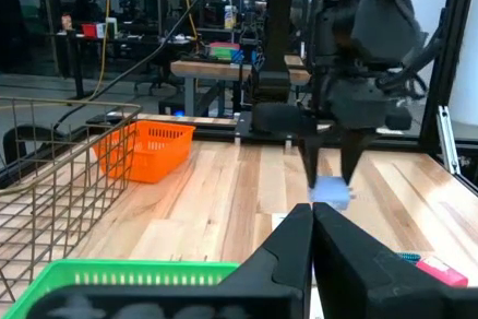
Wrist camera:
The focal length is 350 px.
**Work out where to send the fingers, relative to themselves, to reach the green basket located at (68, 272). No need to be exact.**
Left: 18 cm, down: 12 cm and forward: 13 cm

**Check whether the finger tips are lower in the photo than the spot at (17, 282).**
No

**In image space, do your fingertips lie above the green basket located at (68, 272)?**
Yes

